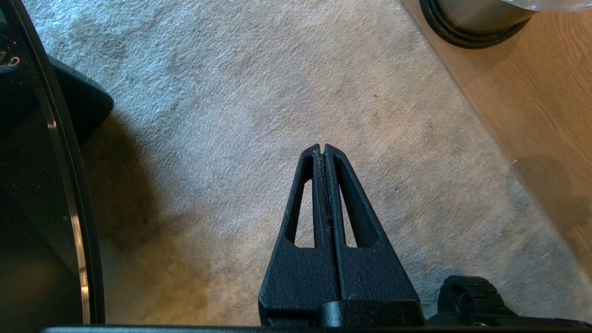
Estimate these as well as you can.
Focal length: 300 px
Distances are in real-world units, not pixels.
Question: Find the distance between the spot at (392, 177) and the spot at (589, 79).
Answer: Approx. 17.4 in

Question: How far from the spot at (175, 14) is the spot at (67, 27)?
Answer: Approx. 8.5 in

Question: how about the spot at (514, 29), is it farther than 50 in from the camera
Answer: No

